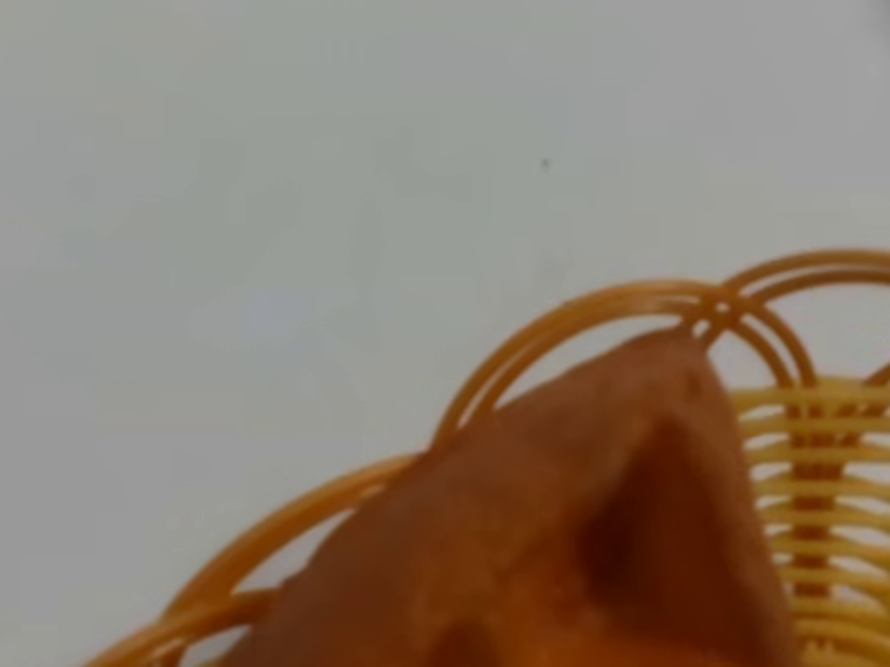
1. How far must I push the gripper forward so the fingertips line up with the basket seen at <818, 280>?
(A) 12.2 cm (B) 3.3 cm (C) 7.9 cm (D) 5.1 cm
A
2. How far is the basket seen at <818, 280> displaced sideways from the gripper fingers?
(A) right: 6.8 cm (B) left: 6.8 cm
A
